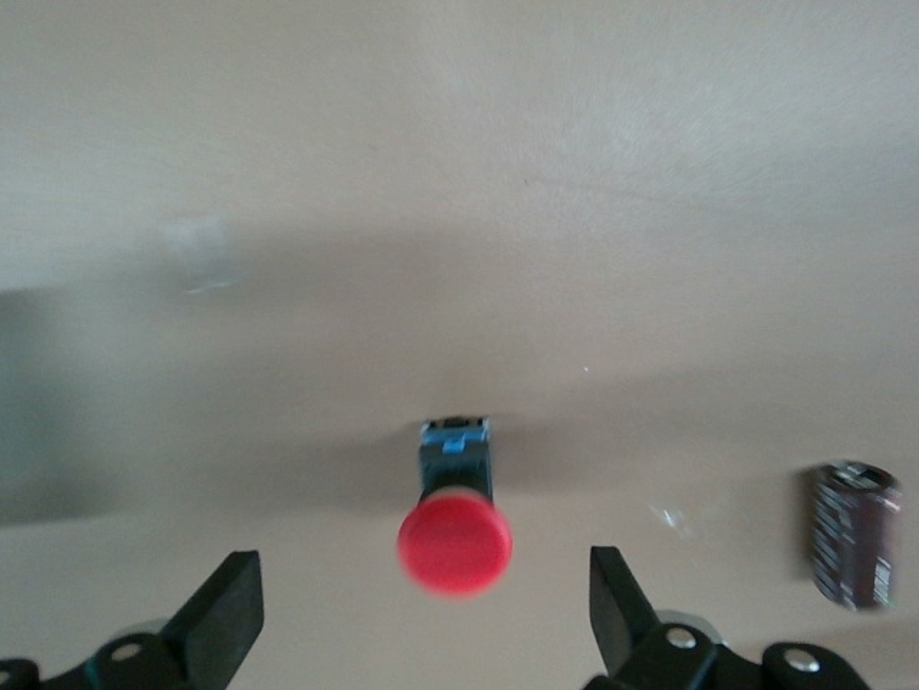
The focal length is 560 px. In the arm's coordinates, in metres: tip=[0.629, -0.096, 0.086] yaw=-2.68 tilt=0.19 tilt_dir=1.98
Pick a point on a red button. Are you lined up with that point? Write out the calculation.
Red button: pixel (455, 539)
Spot straight below the gripper: (433, 519)
Error right in the image: about 0.008 m
Error up in the image: about -0.006 m
Image right, in the arm's axes = (cos(yaw), sin(yaw)) = (cos(-2.68), sin(-2.68)) = (-0.895, -0.445)
Image up, in the arm's axes = (-sin(yaw), cos(yaw)) = (0.445, -0.895)
Move = error right * image right + error up * image up = 0.008 * (-0.895, -0.445) + (-0.006) * (0.445, -0.895) = (-0.010, 0.002) m
New position = tip + move = (0.629, -0.096) + (-0.010, 0.002) = (0.619, -0.094) m
Distance to move = sqrt((-0.010)^2 + 0.002^2) = 0.010 m
Lined up (within 0.02 m)? 0.010 < 0.02, so yes
